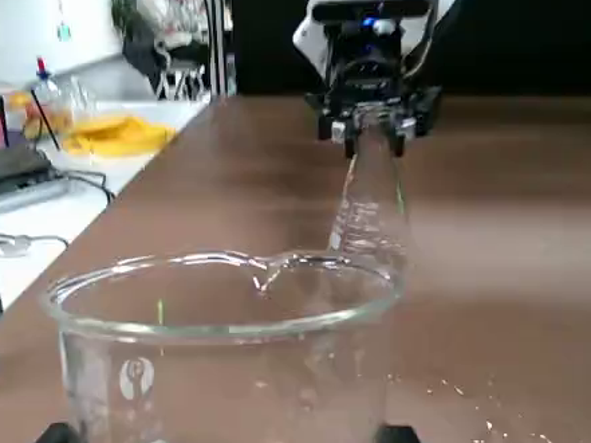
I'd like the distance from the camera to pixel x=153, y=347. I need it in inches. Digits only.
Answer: 5.0
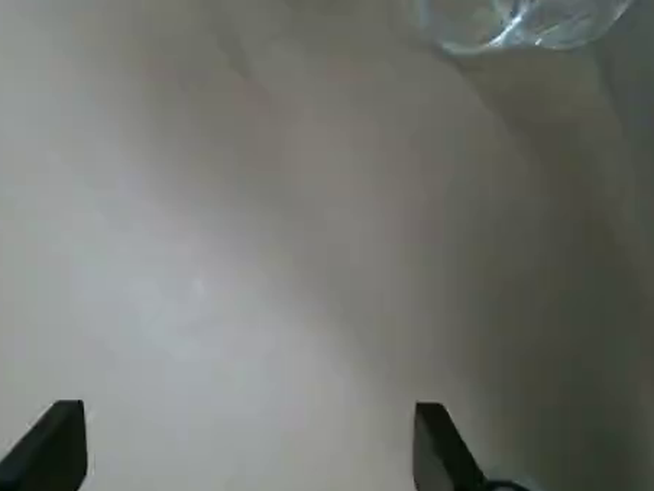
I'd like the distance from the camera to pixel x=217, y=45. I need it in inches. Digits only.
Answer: 15.1
